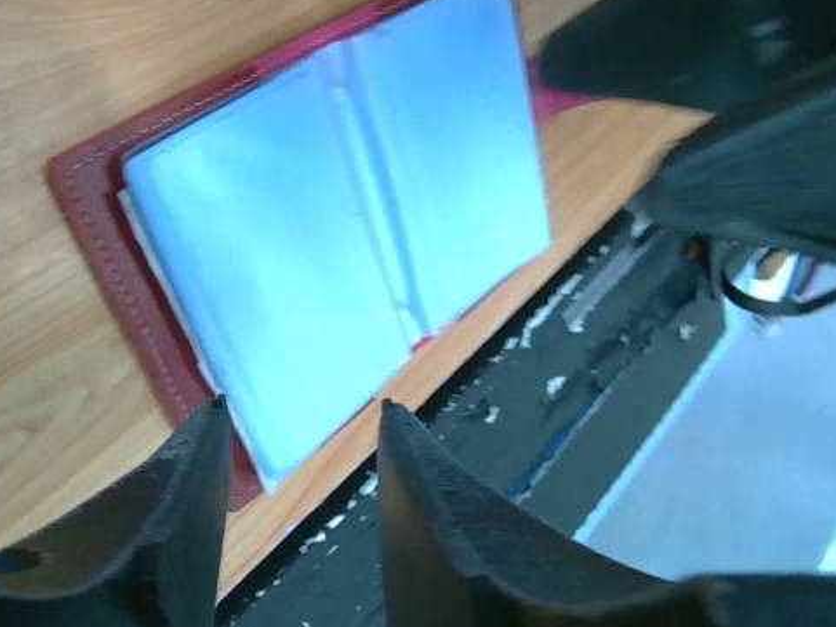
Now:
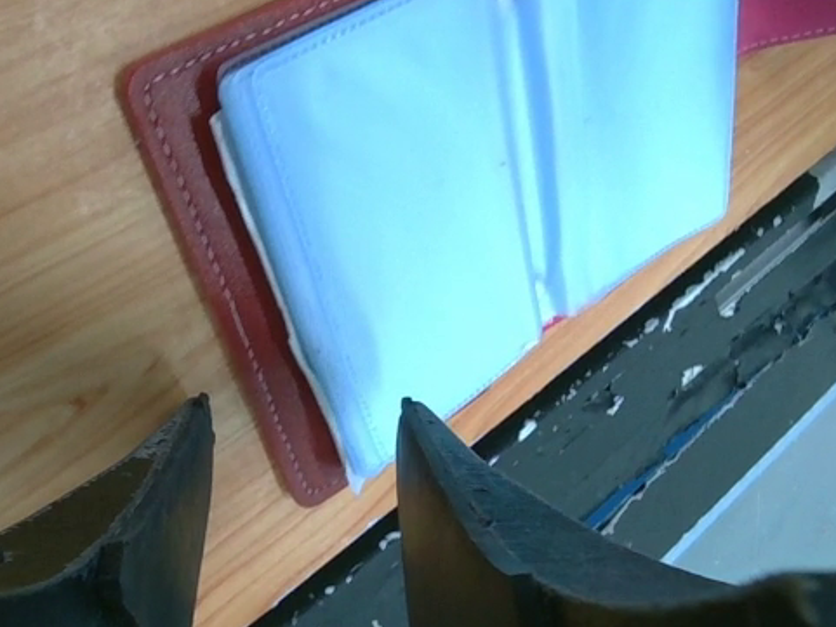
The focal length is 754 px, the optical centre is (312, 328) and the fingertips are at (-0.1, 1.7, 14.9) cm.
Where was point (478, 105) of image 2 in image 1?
[331, 171]
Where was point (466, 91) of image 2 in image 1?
[320, 161]
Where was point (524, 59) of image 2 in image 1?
[362, 136]
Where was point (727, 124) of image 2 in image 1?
[539, 175]
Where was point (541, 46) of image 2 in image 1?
[374, 125]
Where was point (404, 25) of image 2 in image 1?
[262, 115]
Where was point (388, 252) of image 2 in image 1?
[272, 289]
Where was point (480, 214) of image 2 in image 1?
[344, 254]
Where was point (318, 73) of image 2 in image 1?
[201, 155]
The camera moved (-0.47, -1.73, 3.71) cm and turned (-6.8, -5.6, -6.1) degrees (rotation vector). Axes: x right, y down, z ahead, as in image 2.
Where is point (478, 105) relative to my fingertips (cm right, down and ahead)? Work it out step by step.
In image 1: (331, 171)
Lens distortion: small
Corrected for the turn = (331, 171) rotated by (6.8, 5.6, 6.1) degrees = (429, 80)
Shift in x = 429 - 478 = -49 px
Pixels from centre = 429 - 312 = 117 px
Depth = (focal length · move right - pixels from centre · move ahead) / shift = (754 · (-0.47) - 117 · 3.71) / (-49) = (-354.38 - 434.07) / (-49) = -788.45 / (-49) = 16.1 cm
Right of the camera = (x - centre x) · depth / focal length = (478 - 312) · 16.1 / 754 = 3.5 cm
Down from the camera = (y - centre y) · depth / focal length = (105 - 328) · 16.1 / 754 = -4.8 cm
Offset = (right, down, depth) - fingertips = (3.5, -4.8, 16.1) - (-0.1, 1.7, 14.9) = (3.6, -6.5, 1.2) cm
Between the fingers? no
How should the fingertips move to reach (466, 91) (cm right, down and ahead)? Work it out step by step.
In image 1: (320, 161)
Lens distortion: small
Corrected for the turn = (320, 161) rotated by (6.8, 5.6, 6.1) degrees = (419, 69)
Shift in x = 419 - 466 = -47 px
Pixels from centre = 419 - 312 = 107 px
Depth = (focal length · move right - pixels from centre · move ahead) / shift = (754 · (-0.47) - 107 · 3.71) / (-47) = (-354.38 - 396.97) / (-47) = -751.35 / (-47) = 16.0 cm
Right of the camera = (x - centre x) · depth / focal length = (466 - 312) · 16.0 / 754 = 3.3 cm
Down from the camera = (y - centre y) · depth / focal length = (91 - 328) · 16.0 / 754 = -5.0 cm
Offset = (right, down, depth) - fingertips = (3.3, -5.0, 16.0) - (-0.1, 1.7, 14.9) = (3.4, -6.7, 1.1) cm
Between the fingers? no
